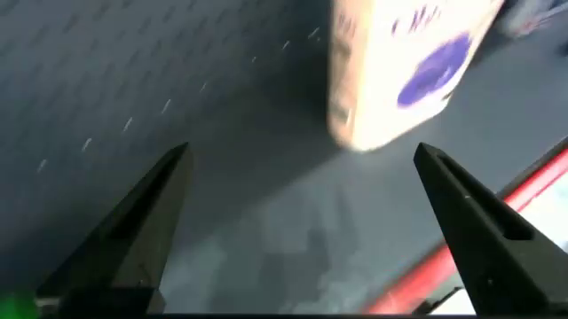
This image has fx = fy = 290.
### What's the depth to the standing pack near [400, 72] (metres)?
approx. 0.242 m

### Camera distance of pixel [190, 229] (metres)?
approx. 0.313 m

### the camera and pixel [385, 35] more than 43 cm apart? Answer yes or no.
no

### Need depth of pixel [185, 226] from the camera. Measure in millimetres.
approx. 315 mm

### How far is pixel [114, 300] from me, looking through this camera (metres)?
approx. 0.063 m

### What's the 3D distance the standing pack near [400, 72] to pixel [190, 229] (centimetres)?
approx. 25.6 cm

